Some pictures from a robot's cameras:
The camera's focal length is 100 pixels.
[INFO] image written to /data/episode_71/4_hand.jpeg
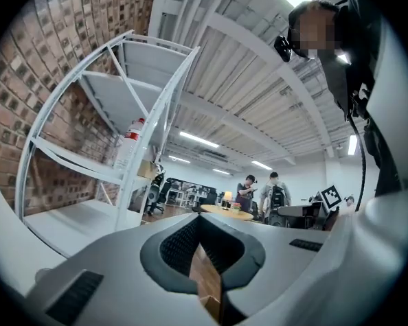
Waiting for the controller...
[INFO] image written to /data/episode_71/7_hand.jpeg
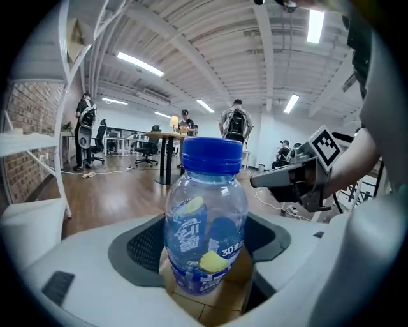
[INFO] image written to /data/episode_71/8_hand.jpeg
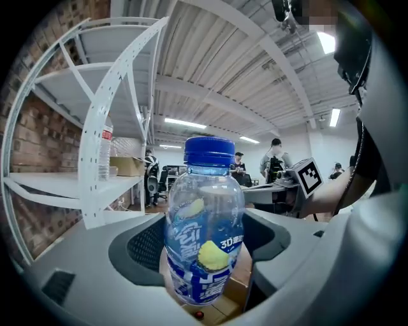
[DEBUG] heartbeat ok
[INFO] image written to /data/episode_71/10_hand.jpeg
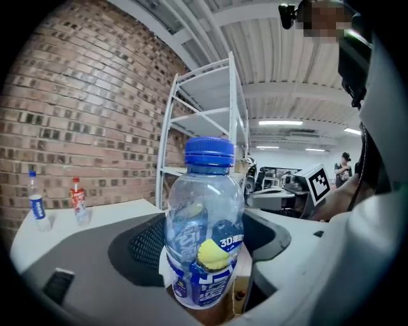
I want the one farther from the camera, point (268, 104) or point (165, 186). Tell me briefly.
Point (268, 104), I'd say.

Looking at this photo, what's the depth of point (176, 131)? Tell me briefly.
About 3 ft.

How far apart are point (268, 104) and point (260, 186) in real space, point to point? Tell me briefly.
About 9 ft, straight-line.

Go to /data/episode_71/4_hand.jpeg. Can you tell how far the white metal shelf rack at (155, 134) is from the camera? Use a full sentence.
The white metal shelf rack at (155, 134) sits about 3 ft away.

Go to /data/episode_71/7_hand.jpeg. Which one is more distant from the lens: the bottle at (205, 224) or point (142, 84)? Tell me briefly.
point (142, 84)

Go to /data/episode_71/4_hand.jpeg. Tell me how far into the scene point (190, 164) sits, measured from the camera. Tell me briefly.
Close to 17 ft.

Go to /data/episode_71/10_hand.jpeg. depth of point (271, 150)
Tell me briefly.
Roughly 16 ft from the viewpoint.

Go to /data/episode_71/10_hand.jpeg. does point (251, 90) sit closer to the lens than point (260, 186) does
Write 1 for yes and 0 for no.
1

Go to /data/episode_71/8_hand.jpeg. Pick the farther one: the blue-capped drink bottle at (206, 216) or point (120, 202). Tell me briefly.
Point (120, 202) is further.

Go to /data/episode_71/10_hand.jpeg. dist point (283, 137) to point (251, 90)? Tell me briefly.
About 11 ft apart.

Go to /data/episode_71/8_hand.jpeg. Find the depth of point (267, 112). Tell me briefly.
I'd say 9 ft.

